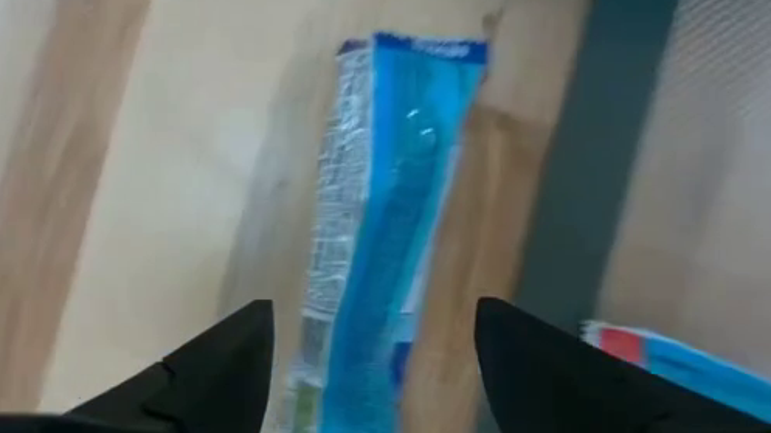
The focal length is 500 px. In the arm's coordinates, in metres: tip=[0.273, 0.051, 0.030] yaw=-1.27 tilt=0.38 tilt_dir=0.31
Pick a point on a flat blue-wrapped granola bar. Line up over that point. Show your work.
Flat blue-wrapped granola bar: pixel (379, 247)
Where the gripper would land: (373, 313)
Offset right in the picture: about 0.002 m
Offset up in the picture: about 0.016 m
Picture right, in the arm's axes = (cos(yaw), sin(yaw)) = (cos(-1.27), sin(-1.27)) = (0.296, -0.955)
Picture up, in the arm's axes = (-sin(yaw), cos(yaw)) = (0.955, 0.296)
Move = offset right * picture right + offset up * picture up = 0.002 * (0.296, -0.955) + 0.016 * (0.955, 0.296) = (0.016, 0.003) m
Goal = tip + move = (0.273, 0.051) + (0.016, 0.003) = (0.289, 0.054) m
Distance to move = sqrt(0.016^2 + 0.003^2) = 0.016 m
Lined up before the move (within 0.02 m)? 0.016 < 0.02, so yes
